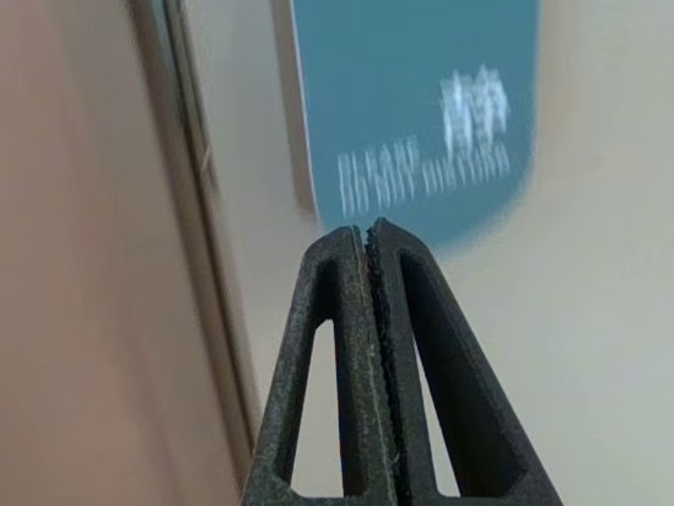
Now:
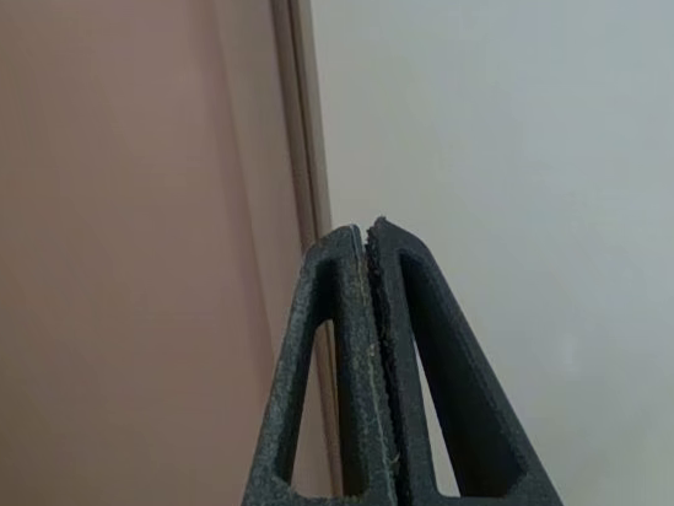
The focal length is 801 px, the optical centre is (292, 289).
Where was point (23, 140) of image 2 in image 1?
out of view
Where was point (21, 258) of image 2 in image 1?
out of view
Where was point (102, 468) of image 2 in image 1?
out of view
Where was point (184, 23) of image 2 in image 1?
[99, 402]
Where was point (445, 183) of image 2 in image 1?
hidden
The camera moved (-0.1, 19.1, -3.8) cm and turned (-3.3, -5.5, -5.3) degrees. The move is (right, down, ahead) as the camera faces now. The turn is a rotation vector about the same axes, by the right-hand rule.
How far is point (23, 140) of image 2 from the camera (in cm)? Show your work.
Match in image 1: out of view, so can't triangulate
Depth by eye ≈ 52.6 cm
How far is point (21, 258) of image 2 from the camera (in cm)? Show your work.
Match in image 1: out of view, so can't triangulate
Depth by eye ≈ 58.6 cm
